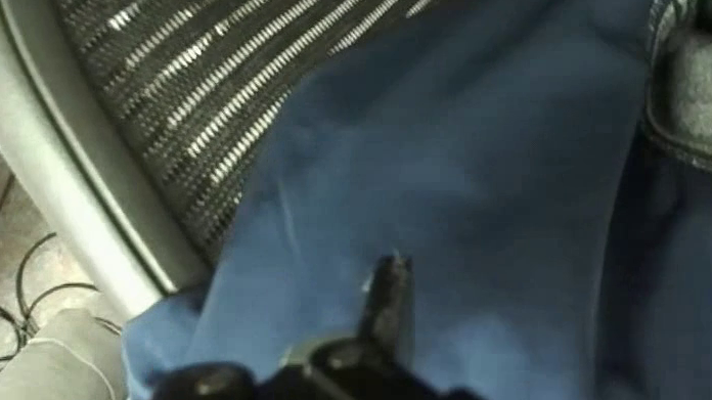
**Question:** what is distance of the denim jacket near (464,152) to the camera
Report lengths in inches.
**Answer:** 8.0 inches

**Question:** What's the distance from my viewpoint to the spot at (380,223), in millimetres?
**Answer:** 194 millimetres

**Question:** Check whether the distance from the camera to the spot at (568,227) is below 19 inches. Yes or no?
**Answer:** Yes

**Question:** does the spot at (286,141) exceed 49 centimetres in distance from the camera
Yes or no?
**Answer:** No

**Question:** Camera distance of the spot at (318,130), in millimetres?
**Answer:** 205 millimetres

